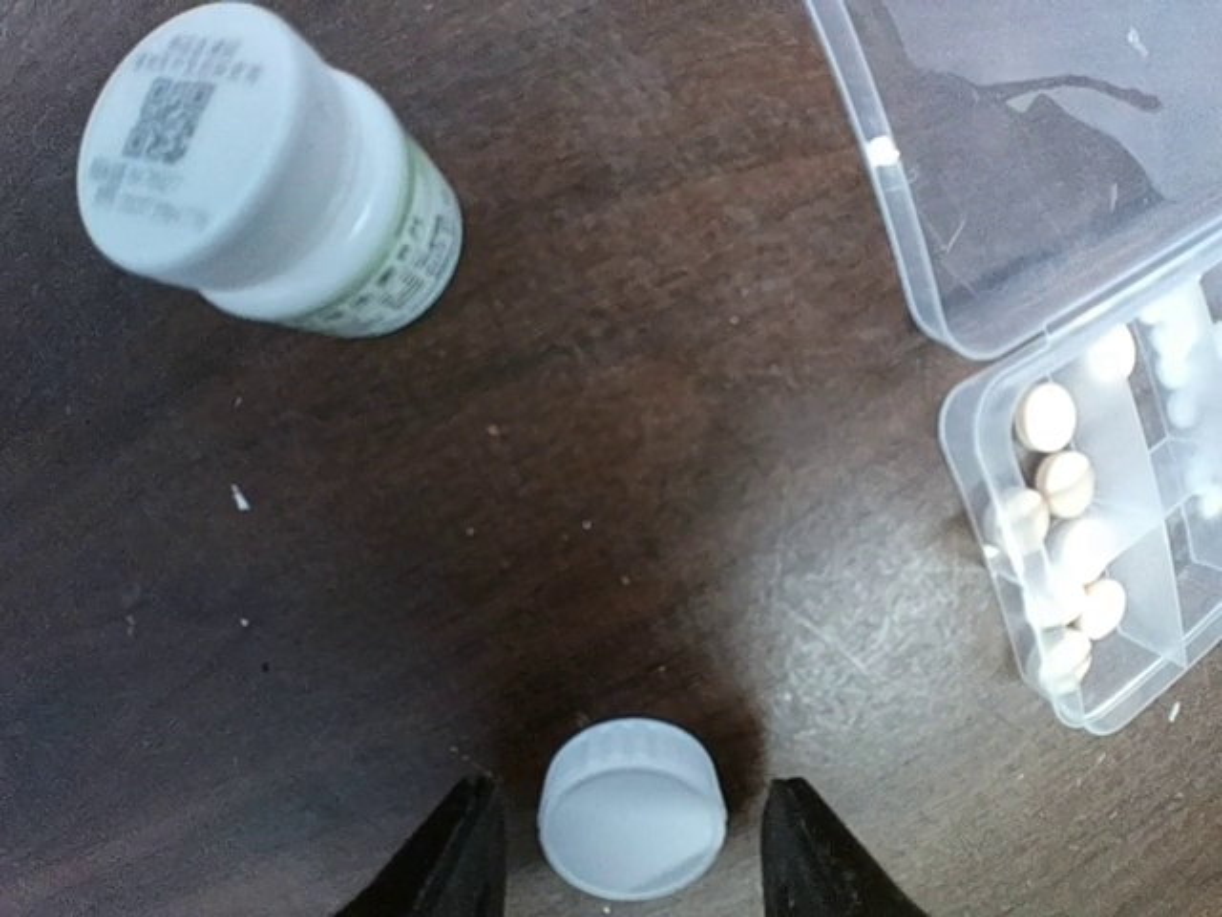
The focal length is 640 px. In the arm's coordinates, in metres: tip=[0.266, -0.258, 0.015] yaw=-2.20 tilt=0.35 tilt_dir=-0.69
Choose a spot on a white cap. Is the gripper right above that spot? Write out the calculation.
White cap: at (634, 807)
Spot straight below the gripper: (635, 810)
Gap right in the image ~ 0.000 m
Gap up in the image ~ 0.005 m
Image right, in the arm's axes = (cos(yaw), sin(yaw)) = (cos(-2.20), sin(-2.20)) = (-0.589, -0.808)
Image up, in the arm's axes = (-sin(yaw), cos(yaw)) = (0.808, -0.589)
Move = gap right * image right + gap up * image up = 0.000 * (-0.589, -0.808) + 0.005 * (0.808, -0.589) = (0.004, -0.003) m
New position = tip + move = (0.266, -0.258) + (0.004, -0.003) = (0.270, -0.261) m
Distance to move = sqrt(0.004**2 + (-0.003)**2) = 0.005 m
Lined up (within 0.02 m)? 0.005 < 0.02, so yes
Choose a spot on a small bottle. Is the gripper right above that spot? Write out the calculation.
Small bottle: at (249, 176)
Spot straight below the gripper: (635, 810)
Gap right in the image ~ -0.031 m
Gap up in the image ~ 0.080 m
Image right, in the arm's axes = (cos(yaw), sin(yaw)) = (cos(-2.20), sin(-2.20)) = (-0.589, -0.808)
Image up, in the arm's axes = (-sin(yaw), cos(yaw)) = (0.808, -0.589)
Move = gap right * image right + gap up * image up = -0.031 * (-0.589, -0.808) + 0.080 * (0.808, -0.589) = (0.083, -0.022) m
New position = tip + move = (0.266, -0.258) + (0.083, -0.022) = (0.349, -0.280) m
Distance to move = sqrt(0.083**2 + (-0.022)**2) = 0.086 m
Lined up (within 0.02 m)? 0.086 >= 0.02, so no
